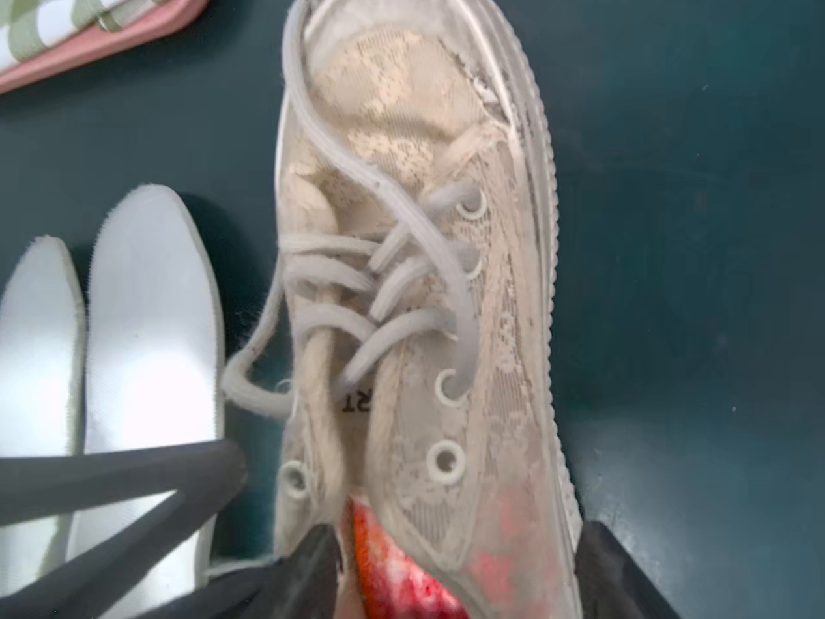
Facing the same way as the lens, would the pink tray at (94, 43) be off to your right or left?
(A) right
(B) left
(B) left
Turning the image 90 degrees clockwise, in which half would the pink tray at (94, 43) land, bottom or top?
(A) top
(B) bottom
(A) top
